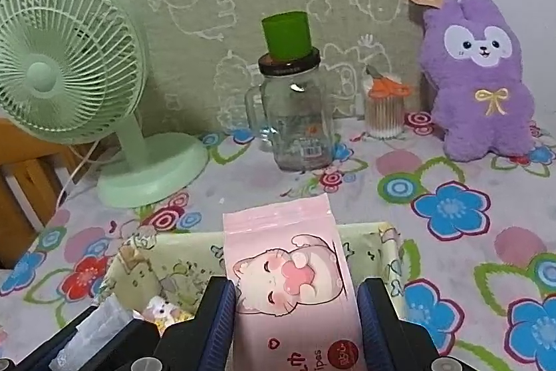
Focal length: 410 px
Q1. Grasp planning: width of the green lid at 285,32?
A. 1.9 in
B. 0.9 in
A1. A. 1.9 in

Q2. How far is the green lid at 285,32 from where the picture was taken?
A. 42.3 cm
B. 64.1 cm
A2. A. 42.3 cm

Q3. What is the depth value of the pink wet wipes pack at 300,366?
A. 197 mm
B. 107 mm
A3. B. 107 mm

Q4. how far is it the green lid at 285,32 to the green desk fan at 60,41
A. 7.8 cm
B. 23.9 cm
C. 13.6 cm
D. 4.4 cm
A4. B. 23.9 cm

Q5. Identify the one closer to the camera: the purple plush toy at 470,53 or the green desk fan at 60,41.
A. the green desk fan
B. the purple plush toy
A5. A. the green desk fan

